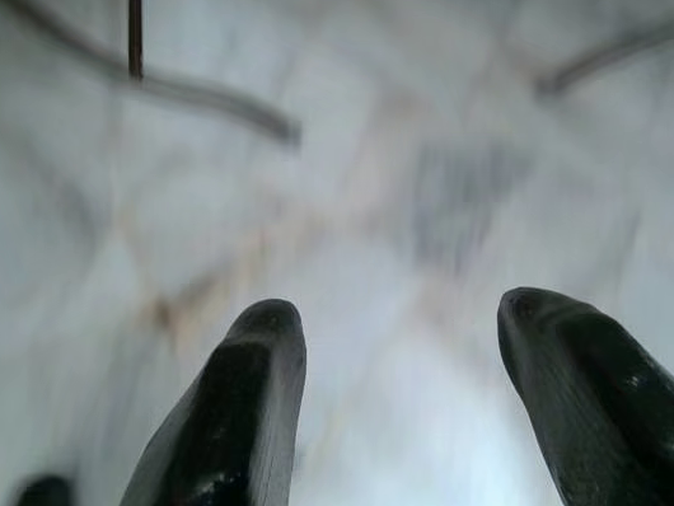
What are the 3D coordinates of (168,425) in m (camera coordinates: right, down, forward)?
(-0.021, 0.022, 0.066)

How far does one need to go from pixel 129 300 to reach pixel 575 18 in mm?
836

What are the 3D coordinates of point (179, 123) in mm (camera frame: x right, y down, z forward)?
(-242, -199, 802)

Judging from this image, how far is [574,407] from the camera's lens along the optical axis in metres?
0.07

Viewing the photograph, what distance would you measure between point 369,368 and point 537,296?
56.9 centimetres

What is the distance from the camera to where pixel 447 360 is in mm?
651

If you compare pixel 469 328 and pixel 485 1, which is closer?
pixel 469 328

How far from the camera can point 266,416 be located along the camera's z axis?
64 millimetres

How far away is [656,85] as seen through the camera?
0.83 metres

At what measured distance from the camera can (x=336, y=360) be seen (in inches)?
25.41

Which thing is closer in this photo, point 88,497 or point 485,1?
point 88,497

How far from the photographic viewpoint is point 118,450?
0.61 m

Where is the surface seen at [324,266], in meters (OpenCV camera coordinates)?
(-0.016, 0.019, 0.702)

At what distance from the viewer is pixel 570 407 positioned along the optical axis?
71 millimetres

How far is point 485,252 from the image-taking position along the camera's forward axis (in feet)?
2.40

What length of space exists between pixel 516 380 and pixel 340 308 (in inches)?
22.86

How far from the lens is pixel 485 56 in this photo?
0.83 m

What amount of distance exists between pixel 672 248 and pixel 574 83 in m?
0.30

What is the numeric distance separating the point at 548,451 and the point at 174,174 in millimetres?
764

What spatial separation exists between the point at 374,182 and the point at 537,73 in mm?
333

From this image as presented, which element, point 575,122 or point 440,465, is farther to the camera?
point 575,122
